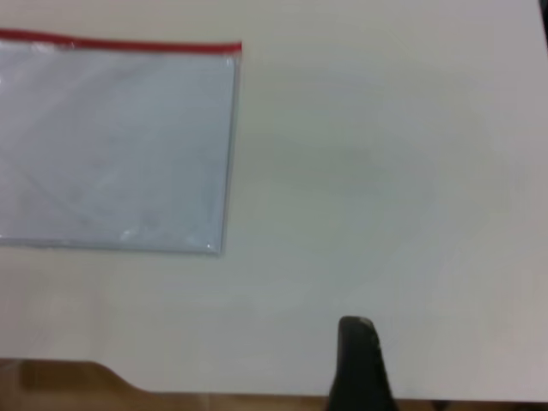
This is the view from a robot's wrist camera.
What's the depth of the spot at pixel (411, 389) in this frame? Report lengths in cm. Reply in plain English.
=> Roughly 44.9 cm.
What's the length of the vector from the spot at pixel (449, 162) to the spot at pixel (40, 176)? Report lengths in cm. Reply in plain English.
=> Close to 40.4 cm.
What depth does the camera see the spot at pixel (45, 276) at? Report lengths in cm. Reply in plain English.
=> Looks like 48.6 cm.
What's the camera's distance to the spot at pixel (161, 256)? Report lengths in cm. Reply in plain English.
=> I'd say 49.1 cm.
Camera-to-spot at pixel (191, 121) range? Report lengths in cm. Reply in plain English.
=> That's 53.8 cm.
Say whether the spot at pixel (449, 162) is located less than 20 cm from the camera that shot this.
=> no
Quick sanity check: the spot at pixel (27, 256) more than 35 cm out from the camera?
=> yes
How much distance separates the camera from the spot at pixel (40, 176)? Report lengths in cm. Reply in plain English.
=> About 51.9 cm.
